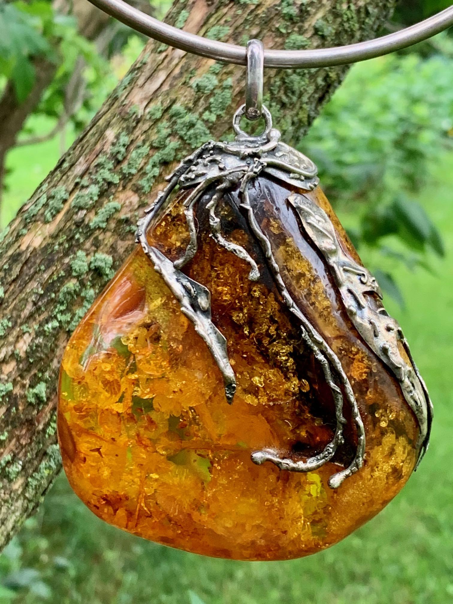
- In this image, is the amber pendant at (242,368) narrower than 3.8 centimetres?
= no
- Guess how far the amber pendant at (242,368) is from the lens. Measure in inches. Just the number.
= 5.8
